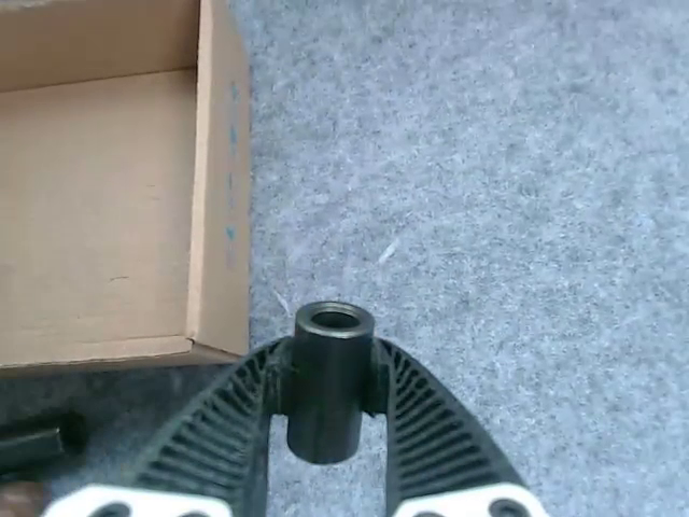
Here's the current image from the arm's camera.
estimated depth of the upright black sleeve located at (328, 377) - 4 in
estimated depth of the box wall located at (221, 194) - 7 in
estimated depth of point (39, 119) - 10 in
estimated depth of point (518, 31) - 10 in
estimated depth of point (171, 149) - 9 in
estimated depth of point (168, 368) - 8 in
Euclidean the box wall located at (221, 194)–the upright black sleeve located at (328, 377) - 4 in
